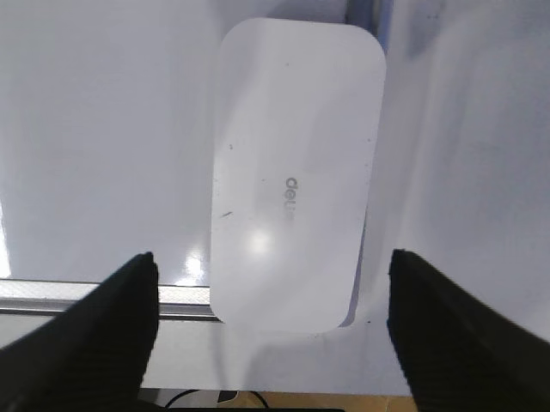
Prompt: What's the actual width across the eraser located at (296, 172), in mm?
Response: About 61 millimeters, judging by the image.

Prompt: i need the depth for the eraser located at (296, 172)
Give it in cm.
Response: Estimated at 16.3 centimeters.

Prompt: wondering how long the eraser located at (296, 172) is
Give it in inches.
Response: Best guess, 5.2 inches.

